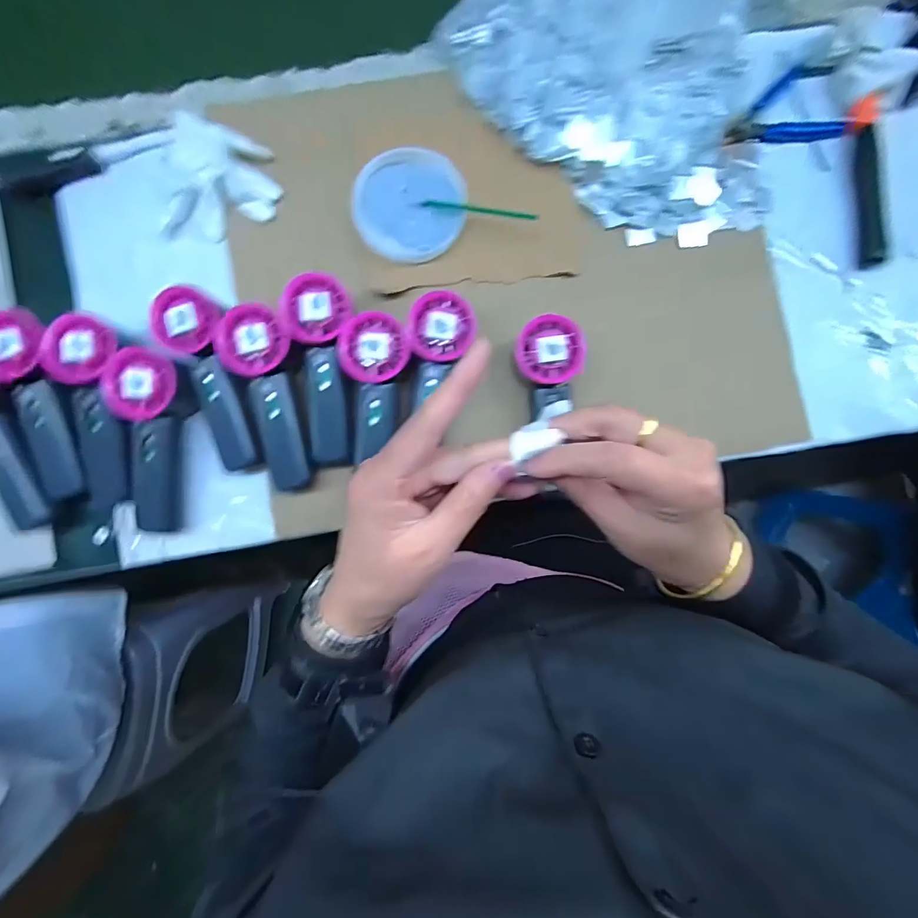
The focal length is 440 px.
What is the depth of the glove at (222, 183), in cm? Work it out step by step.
Edge pixels: (217, 123), (217, 241)
Physical size parallel to the image plane ≈ 10.7 cm
Size in the image = 241 − 123 = 118 px
Depth = focal length × physical size ÷ size in the image = 440 × 10.7 ÷ 118 = 39.9 cm
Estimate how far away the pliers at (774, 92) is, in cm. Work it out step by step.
Edge pixels: (726, 133), (849, 129)
Physical size parallel to the image plane ≈ 12.0 cm
Size in the image = √((849 − 726)² + (133 − 129)²) = 123 px
Depth = focal length × physical size ÷ size in the image = 440 × 12.0 ÷ 123 = 42.9 cm
